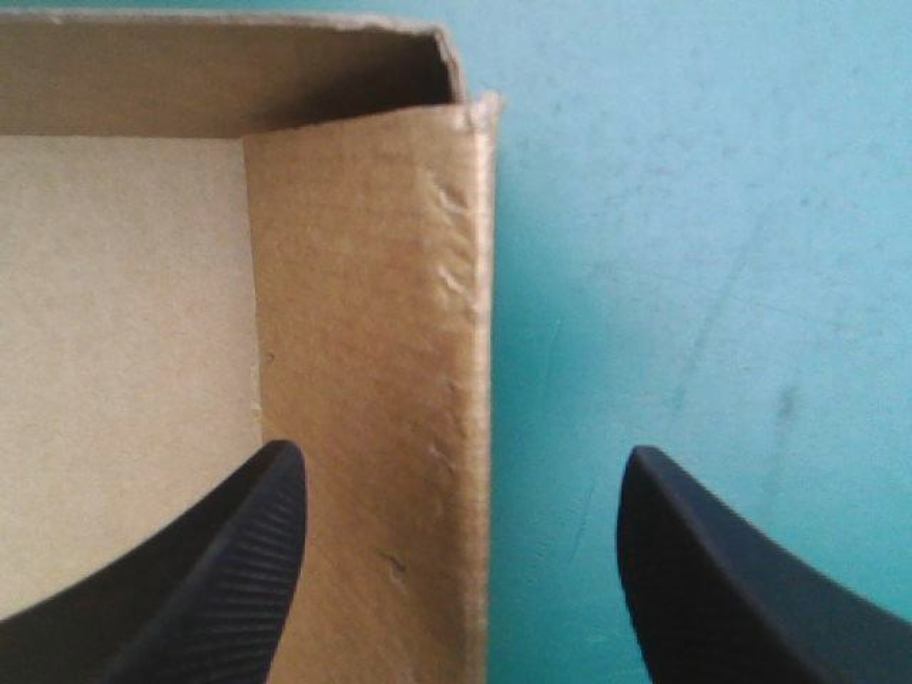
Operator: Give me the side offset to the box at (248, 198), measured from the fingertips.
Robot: Left by 0.063 m.
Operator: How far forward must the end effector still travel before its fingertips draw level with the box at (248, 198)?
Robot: Approximately 0.104 m.
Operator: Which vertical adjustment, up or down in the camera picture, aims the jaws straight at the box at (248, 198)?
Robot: Up.
